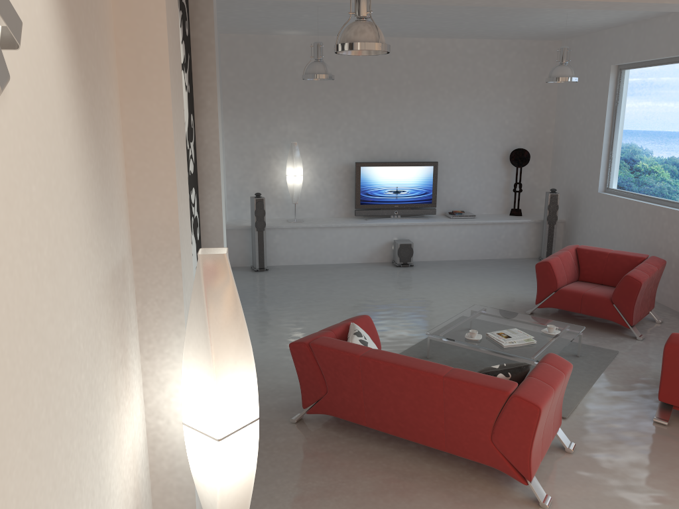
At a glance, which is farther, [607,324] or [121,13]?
[607,324]

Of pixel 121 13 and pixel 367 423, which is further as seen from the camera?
pixel 367 423

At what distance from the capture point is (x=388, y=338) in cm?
623

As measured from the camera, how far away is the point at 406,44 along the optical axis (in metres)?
9.32

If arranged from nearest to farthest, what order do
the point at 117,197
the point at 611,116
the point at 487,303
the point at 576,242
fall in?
1. the point at 117,197
2. the point at 487,303
3. the point at 611,116
4. the point at 576,242

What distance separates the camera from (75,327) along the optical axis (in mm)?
1706

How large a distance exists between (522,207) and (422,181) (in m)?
1.95

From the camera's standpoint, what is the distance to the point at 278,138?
9.39m

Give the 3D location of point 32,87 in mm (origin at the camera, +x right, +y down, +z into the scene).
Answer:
(-748, -407, 1431)

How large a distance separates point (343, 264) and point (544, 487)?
586 cm

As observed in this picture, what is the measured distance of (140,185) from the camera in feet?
7.93

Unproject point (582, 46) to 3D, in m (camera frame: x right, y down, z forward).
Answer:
(3.73, -3.20, 9.02)

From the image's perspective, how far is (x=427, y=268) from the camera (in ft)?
29.8

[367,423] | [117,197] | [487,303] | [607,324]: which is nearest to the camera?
[117,197]

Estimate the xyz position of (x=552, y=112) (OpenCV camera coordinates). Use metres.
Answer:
(3.58, -2.39, 9.88)

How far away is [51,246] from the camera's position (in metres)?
1.53

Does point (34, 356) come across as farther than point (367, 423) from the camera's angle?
No

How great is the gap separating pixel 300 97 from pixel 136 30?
7.19 metres

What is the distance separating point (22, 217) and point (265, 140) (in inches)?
323

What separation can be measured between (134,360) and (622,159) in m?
7.81

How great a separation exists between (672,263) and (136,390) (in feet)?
22.3

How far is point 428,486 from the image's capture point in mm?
3739

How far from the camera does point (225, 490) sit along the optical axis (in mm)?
2400
